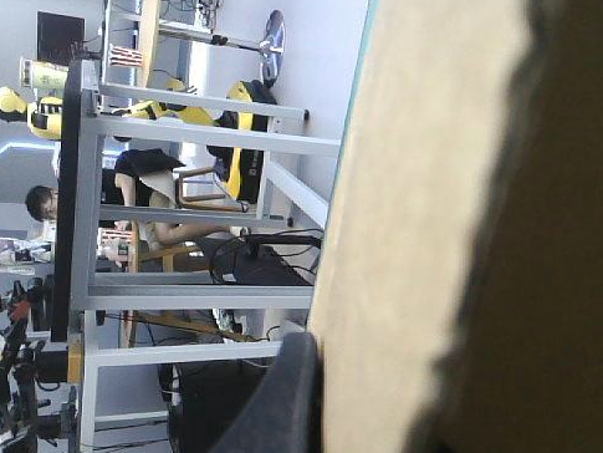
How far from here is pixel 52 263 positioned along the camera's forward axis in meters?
1.80

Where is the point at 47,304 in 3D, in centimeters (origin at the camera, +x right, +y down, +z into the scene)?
(-75.0, 23.0, 186.4)

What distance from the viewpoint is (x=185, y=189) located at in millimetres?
3659

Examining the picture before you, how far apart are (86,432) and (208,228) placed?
3.956ft

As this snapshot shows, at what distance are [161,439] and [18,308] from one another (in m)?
1.40

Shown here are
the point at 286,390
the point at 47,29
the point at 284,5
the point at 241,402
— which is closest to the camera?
the point at 286,390

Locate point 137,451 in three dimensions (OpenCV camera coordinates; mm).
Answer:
(-765, 1050, 2941)

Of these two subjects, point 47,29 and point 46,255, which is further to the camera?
point 47,29

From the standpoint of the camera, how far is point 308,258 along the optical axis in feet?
8.57

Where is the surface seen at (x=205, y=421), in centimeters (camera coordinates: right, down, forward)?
(-33.2, 67.7, 217.1)

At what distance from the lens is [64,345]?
1.91 m

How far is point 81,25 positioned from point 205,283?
288.5cm

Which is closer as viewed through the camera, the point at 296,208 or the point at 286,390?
the point at 286,390

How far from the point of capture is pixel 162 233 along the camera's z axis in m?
2.96

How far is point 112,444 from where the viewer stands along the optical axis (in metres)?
2.92

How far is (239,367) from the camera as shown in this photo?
2.27m

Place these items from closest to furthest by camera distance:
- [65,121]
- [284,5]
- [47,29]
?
[65,121] < [284,5] < [47,29]

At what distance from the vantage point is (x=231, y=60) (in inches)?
148.28

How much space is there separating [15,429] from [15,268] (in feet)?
1.72

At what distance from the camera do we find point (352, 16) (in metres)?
2.26

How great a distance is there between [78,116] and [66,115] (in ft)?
0.10

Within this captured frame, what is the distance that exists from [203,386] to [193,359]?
11.2 centimetres

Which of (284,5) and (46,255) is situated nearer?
(46,255)
